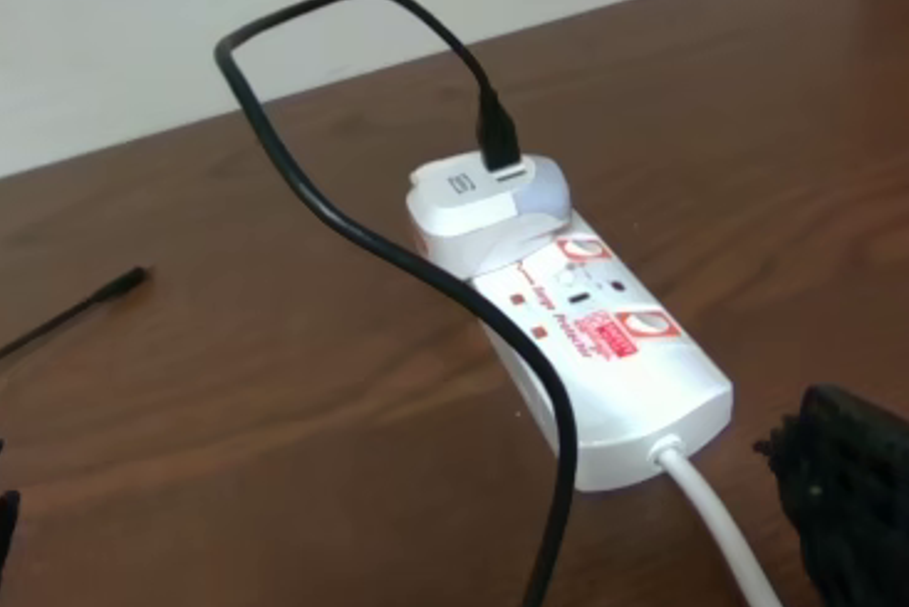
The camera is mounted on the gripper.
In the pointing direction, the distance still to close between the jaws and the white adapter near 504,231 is 234 millimeters.
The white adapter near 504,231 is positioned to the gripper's right.
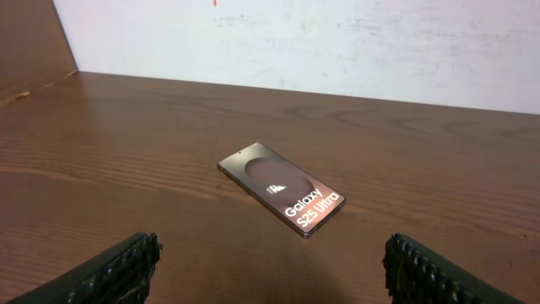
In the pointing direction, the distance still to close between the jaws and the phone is 203 millimeters.
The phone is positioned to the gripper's right.
